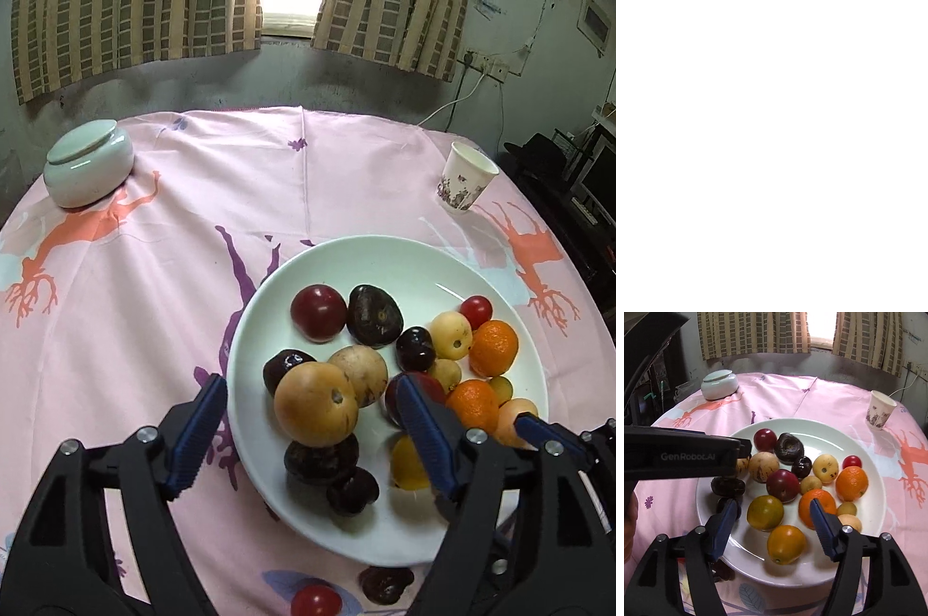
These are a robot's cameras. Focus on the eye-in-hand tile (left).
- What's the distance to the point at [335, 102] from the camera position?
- 823 mm
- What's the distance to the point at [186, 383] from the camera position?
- 185 mm
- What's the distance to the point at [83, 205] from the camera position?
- 280 mm
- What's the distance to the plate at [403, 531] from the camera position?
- 140 mm
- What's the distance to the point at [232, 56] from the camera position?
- 635 mm
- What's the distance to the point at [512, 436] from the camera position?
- 150 mm
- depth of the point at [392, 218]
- 317 mm
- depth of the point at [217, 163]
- 335 mm
